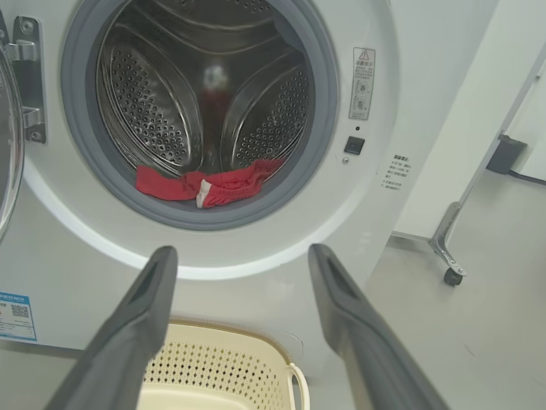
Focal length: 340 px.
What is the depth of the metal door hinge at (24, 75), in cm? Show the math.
Actual size ≈ 13.6 cm
Edges: (20, 16), (30, 141)
Size in the image = √((30 - 20)² + (141 - 16)²) = 125 px
Depth = focal length · actual size / size in the image = 340 · 13.6 / 125 = 37.0 cm
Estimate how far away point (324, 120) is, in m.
0.409
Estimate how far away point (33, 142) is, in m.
0.413
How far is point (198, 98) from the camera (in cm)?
70.8
